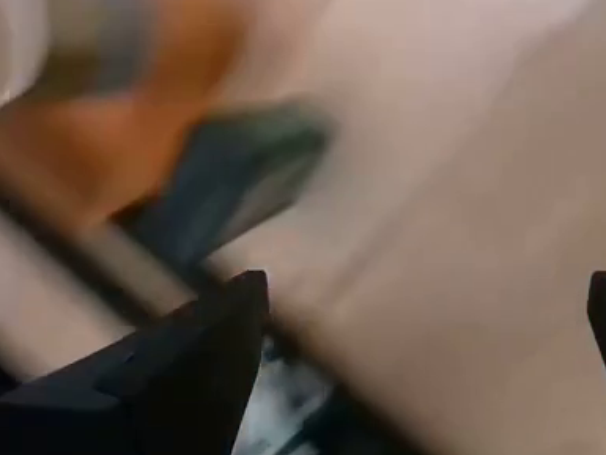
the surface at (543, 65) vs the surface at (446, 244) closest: The surface at (543, 65)
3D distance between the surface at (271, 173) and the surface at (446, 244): 0.09m
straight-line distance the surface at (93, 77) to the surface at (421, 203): 0.15m
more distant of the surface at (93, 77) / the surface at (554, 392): The surface at (554, 392)
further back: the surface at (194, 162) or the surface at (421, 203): The surface at (421, 203)
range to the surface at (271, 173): 0.22m
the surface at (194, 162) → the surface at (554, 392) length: 0.21m
